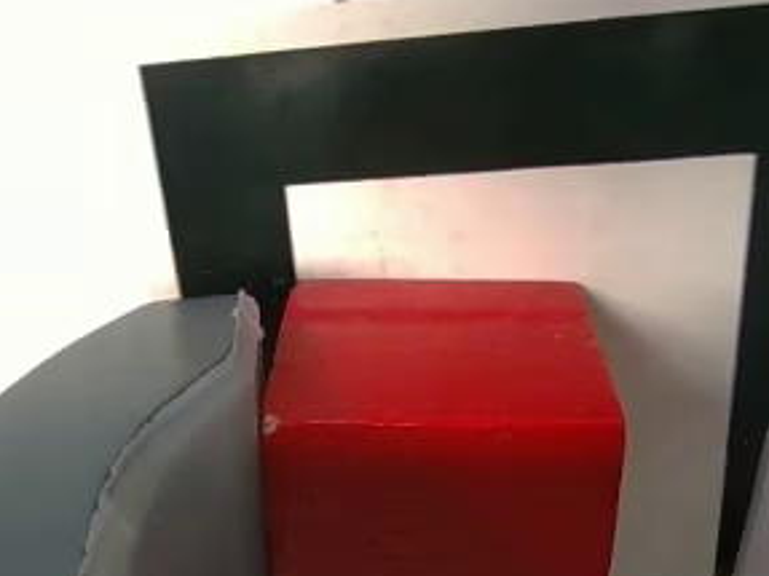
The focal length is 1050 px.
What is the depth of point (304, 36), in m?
0.136
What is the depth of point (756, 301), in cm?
14.1
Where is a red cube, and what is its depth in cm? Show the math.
Position in the image: (443, 416)
Endpoints: (266, 484), (617, 484)
Size in the image = 617 - 266 = 351 px
Real size ≈ 3.9 cm
Distance from the camera = focal length * real size / size in the image = 1050 * 3.9 / 351 = 11.7 cm
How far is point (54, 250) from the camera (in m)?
0.158
